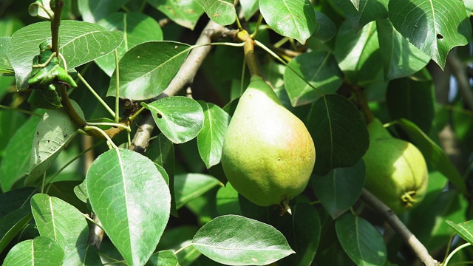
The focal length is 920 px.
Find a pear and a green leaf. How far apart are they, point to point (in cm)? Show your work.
Pear: pixel (266, 148), depth ≈ 63.6 cm
Green leaf: pixel (70, 45), depth ≈ 65.0 cm
Difference in the image plane ≈ 15.6 cm
Depth difference = 65.0 − 63.6 = 1.4 cm
Distance = √(difference in the image plane² + depth difference²) = √(15.6² + 1.4²) = 15.7 cm
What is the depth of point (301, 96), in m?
0.798
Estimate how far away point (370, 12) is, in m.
0.698
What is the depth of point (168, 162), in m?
0.749
